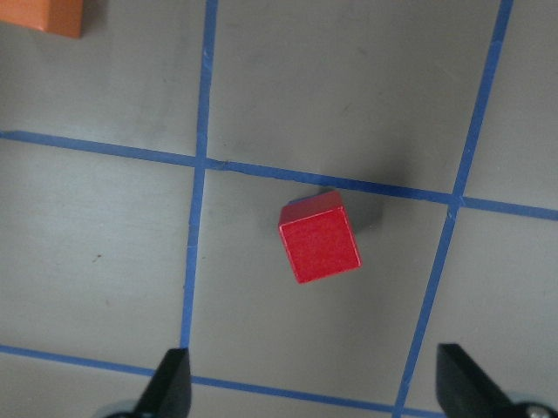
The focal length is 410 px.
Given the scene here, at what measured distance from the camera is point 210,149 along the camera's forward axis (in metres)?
0.369

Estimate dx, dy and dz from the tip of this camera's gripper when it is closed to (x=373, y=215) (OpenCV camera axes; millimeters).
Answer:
(75, -53, 218)

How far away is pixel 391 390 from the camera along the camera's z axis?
17.05 inches

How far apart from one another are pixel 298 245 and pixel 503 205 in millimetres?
210

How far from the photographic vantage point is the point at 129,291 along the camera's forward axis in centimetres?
41.4

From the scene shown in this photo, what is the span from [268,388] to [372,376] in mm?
113

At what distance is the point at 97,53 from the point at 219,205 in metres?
0.170

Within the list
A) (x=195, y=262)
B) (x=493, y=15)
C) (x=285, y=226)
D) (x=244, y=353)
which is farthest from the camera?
(x=244, y=353)

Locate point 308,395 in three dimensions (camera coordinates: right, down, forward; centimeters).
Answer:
(3.1, 20.2, 44.0)

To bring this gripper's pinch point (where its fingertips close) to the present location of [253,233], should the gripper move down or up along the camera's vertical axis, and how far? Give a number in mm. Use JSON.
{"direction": "up", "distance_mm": 35}

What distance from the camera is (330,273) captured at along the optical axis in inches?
11.51

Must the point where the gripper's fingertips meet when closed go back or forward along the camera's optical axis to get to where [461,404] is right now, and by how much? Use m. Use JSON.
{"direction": "back", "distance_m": 0.035}

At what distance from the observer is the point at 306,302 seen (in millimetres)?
408

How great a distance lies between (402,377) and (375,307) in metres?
0.089

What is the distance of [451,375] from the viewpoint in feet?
0.436

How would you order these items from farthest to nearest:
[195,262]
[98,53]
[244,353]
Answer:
1. [244,353]
2. [195,262]
3. [98,53]

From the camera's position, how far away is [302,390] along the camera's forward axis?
1.438ft

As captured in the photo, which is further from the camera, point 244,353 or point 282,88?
point 244,353

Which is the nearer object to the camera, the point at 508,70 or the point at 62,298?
the point at 508,70

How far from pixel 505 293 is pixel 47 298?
1.521ft

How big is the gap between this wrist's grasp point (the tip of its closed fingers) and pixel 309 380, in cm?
30.2

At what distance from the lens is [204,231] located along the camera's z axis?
392mm

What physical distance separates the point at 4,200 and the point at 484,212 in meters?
0.457

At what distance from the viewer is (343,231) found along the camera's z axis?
0.926ft

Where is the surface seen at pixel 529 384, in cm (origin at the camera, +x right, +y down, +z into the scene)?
(26.3, 18.3, 42.3)

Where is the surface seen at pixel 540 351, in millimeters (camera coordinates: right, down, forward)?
(267, 144, 411)
